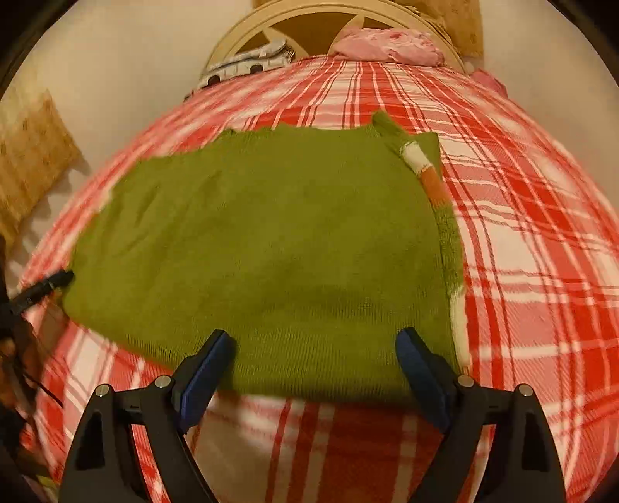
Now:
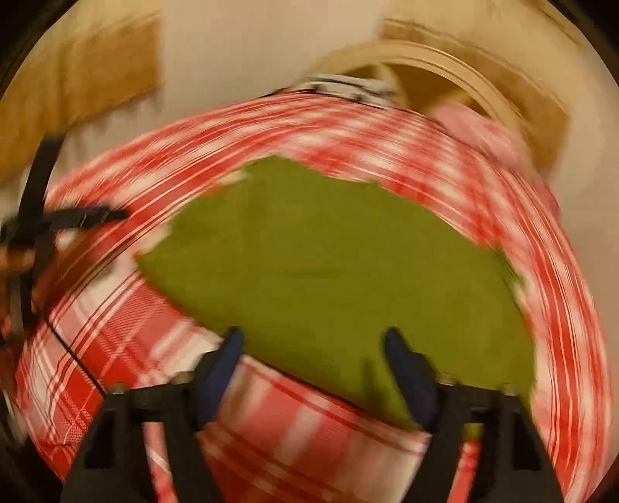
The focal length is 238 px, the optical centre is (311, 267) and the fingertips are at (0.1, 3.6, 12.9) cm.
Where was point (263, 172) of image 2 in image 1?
[132, 180]
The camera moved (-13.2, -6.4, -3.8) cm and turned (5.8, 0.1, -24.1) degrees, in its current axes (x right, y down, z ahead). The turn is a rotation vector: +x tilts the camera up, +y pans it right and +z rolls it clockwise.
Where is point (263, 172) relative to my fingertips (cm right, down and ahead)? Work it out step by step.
In image 1: (132, 180)
Lens distortion: too large to triangulate
Estimated depth ≈ 30.4 cm
Right of the camera ≈ -6.7 cm
Down from the camera ≈ -13.0 cm
From the fingertips = (right, down, depth) − fingertips = (-6.7, -13.0, 30.4) − (0.1, 3.6, 12.9) = (-6.8, -16.6, 17.5) cm
Between the fingers? no
